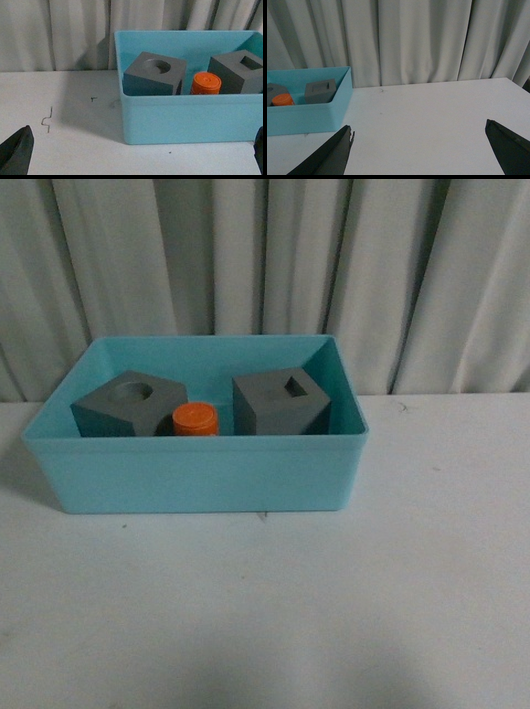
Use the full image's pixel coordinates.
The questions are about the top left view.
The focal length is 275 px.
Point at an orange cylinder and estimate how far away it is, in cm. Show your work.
Location: (205, 83)
Opposite edges: (192, 83), (221, 83)
Apparent size = 221 − 192 = 29 px
True size ≈ 4.6 cm
Depth = focal length × true size ÷ apparent size = 275 × 4.6 ÷ 29 = 43.6 cm
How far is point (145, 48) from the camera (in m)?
0.591
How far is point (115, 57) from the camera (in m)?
0.611
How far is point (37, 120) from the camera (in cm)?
48.5
